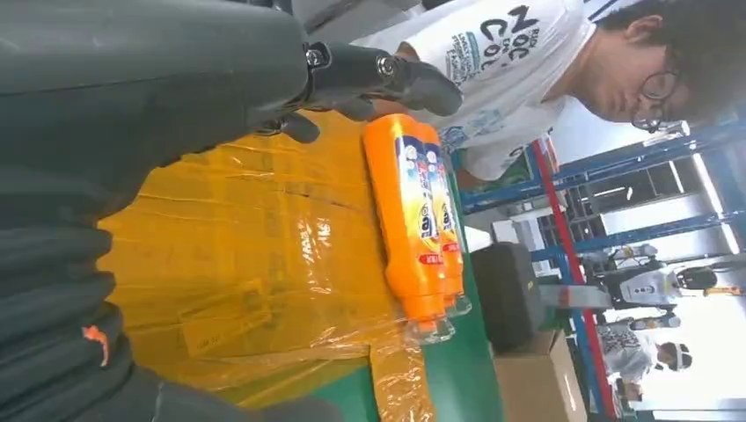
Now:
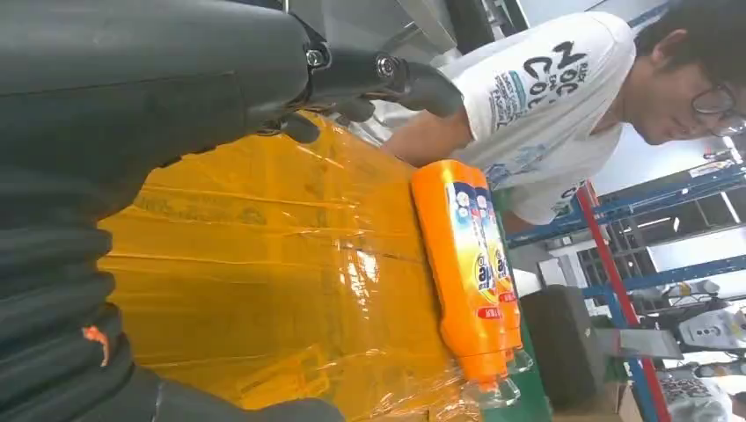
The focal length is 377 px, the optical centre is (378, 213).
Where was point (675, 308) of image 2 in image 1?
[620, 270]
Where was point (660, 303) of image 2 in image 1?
[607, 266]
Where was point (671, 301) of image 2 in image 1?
[617, 263]
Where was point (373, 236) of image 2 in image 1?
[321, 183]
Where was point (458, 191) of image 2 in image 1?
[407, 144]
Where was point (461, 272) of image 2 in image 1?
[405, 221]
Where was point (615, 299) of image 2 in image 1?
[566, 260]
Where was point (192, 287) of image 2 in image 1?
[130, 218]
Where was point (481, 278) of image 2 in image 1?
[424, 227]
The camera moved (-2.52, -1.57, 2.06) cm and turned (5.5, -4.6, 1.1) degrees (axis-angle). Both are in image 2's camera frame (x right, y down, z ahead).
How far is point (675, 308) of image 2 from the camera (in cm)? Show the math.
Same point in image 1: (620, 270)
Lens distortion: small
With the camera's turn undone = (620, 270) rotated by (-5.5, 4.6, -1.1) degrees = (672, 307)
Shift in x = 672 − 675 = -3 px, too small to triangulate
Depth ≈ 254.8 cm
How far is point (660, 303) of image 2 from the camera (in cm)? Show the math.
Same point in image 1: (607, 266)
Lens distortion: small
With the camera's turn undone = (607, 266) rotated by (-5.5, 4.6, -1.1) degrees = (657, 303)
Shift in x = 657 − 660 = -3 px, too small to triangulate
Depth ≈ 261.8 cm
